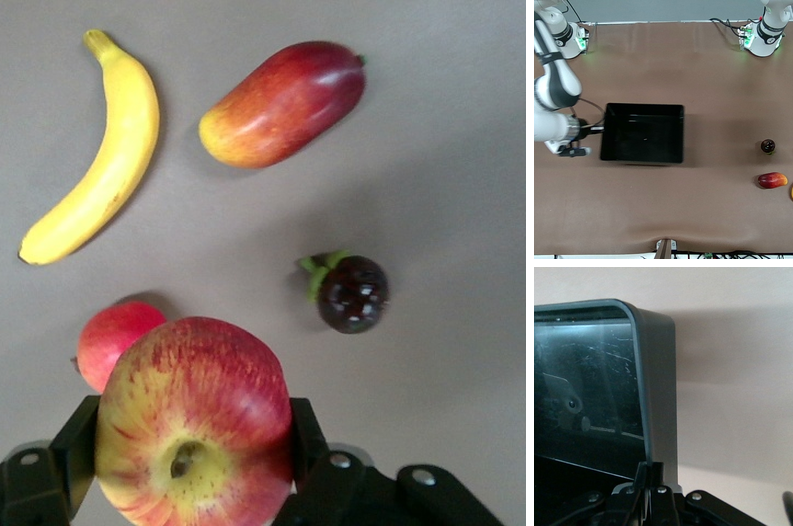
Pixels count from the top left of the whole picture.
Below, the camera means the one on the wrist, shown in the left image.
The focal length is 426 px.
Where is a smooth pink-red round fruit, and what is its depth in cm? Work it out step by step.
Location: (114, 340)
Opposite edges: (81, 372), (143, 302)
Size in pixels = sqrt((143 - 81)**2 + (372 - 302)**2) = 94 px
Physical size ~ 7.4 cm
Distance from the camera = focal length * physical size / size in pixels = 426 * 7.4 / 94 = 33.5 cm
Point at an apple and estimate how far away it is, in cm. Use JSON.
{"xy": [194, 422], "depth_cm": 12.7}
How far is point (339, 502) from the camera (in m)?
0.089
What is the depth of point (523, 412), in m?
0.392
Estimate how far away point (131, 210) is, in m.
0.361
